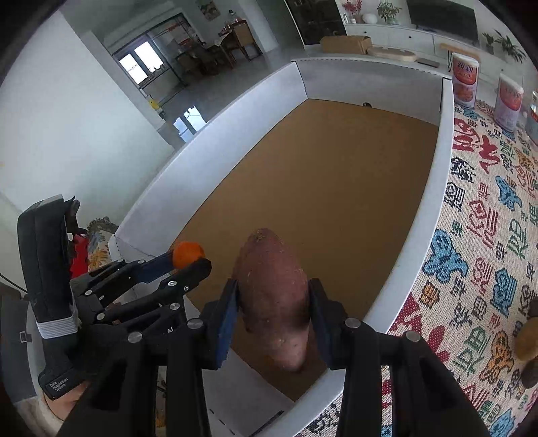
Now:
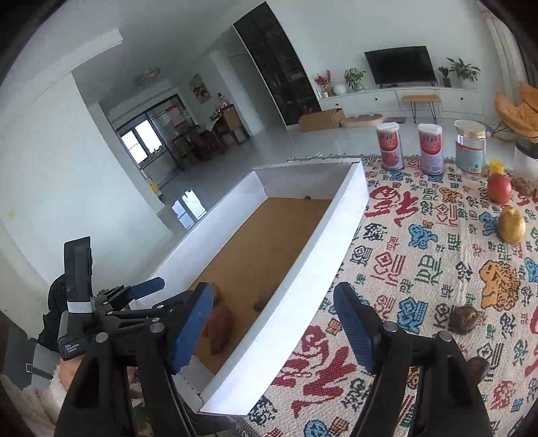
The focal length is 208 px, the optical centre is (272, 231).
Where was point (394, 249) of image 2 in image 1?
[486, 199]
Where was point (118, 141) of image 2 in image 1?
[115, 64]
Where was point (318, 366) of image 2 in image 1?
hidden
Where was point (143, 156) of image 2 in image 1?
[143, 77]
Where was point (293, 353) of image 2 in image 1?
hidden
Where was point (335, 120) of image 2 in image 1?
[361, 46]
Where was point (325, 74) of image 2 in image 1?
[356, 2]
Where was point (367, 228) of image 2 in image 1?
[453, 161]
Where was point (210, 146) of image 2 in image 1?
[217, 61]
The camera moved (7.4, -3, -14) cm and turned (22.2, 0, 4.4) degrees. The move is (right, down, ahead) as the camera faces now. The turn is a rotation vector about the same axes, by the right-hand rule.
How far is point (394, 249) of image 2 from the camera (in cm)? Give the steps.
In image 1: (486, 199)
Lens distortion: too large to triangulate
Depth ≈ 30.4 cm
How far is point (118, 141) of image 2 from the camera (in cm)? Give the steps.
In image 1: (115, 64)
Lens distortion: too large to triangulate
Depth ≈ 231.6 cm
